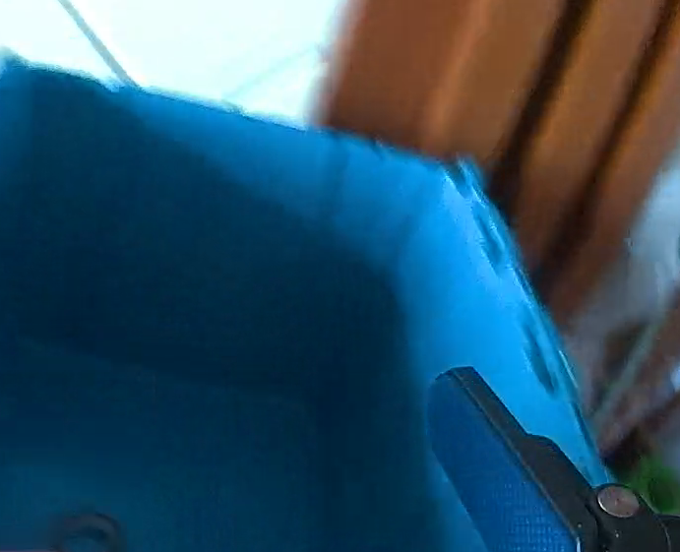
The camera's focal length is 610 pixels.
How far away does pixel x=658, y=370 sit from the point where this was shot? 941 mm.
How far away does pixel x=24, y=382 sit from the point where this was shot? 514 mm.
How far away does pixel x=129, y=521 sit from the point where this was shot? 458 mm.
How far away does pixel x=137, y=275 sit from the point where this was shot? 512 mm.
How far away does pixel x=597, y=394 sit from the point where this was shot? 966 mm.
